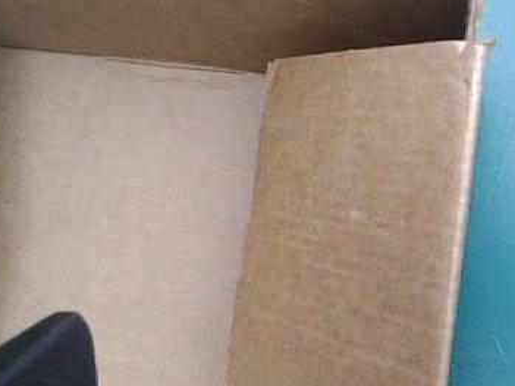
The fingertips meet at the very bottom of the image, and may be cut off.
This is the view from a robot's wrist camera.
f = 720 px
Query: Is the separation between the box seen at (204, 148) and the tool tip below 400mm?
1) Yes 2) No
Result: 1
